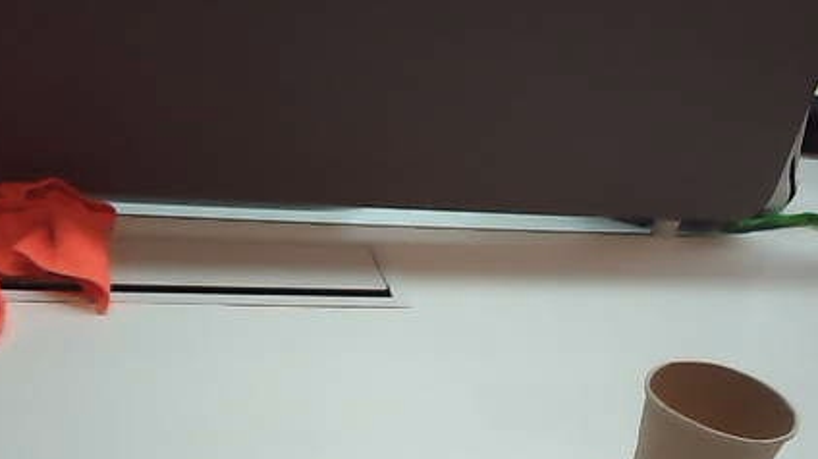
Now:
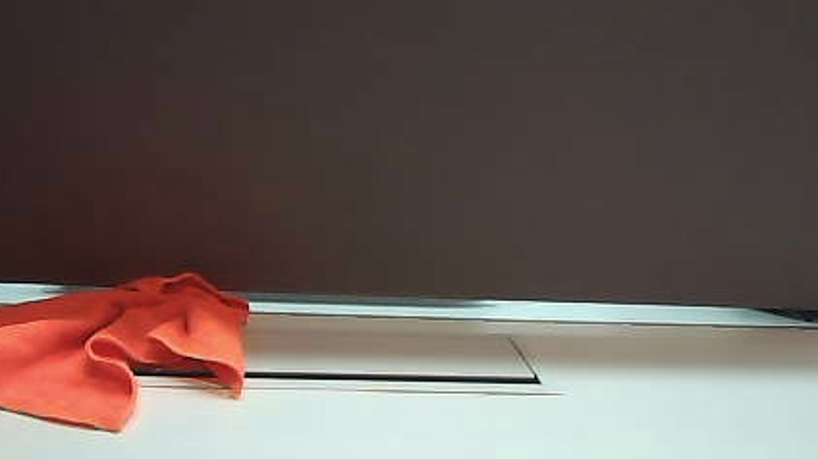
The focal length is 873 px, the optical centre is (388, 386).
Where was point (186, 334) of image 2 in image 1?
[51, 247]
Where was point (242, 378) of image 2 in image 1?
[107, 293]
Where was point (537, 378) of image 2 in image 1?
[389, 291]
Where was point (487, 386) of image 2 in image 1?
[342, 299]
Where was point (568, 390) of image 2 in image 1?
[415, 303]
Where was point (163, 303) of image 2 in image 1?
[27, 210]
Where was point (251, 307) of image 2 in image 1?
[120, 210]
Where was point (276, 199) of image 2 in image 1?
[139, 107]
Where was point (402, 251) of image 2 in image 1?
[266, 160]
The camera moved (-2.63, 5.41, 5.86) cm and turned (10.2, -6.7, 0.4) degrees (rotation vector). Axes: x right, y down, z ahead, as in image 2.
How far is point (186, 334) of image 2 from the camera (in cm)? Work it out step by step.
Match in image 1: (51, 247)
Lens distortion: small
With the camera's turn undone = (51, 247) rotated by (-10.2, 6.7, -0.4) degrees = (167, 408)
Disparity in y = 408 − 334 = 74 px
Pixels from centre = 408 − 386 = 22 px
Depth = (focal length × move down − pixels from centre × move ahead) ÷ disparity = (873 × 5.41 − 22 × 5.86) ÷ 74 = (4722.93 − 128.92) ÷ 74 = 4594.01 ÷ 74 = 62.1 cm
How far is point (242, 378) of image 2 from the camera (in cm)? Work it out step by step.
Match in image 1: (107, 293)
Lens distortion: small
With the camera's turn undone = (107, 293) rotated by (-10.2, 6.7, -0.4) degrees = (217, 451)
Disparity in y = 451 − 378 = 73 px
Pixels from centre = 451 − 386 = 65 px
Depth = (focal length × move down − pixels from centre × move ahead) ÷ disparity = (873 × 5.41 − 65 × 5.86) ÷ 73 = (4722.93 − 380.9) ÷ 73 = 4342.03 ÷ 73 = 59.5 cm
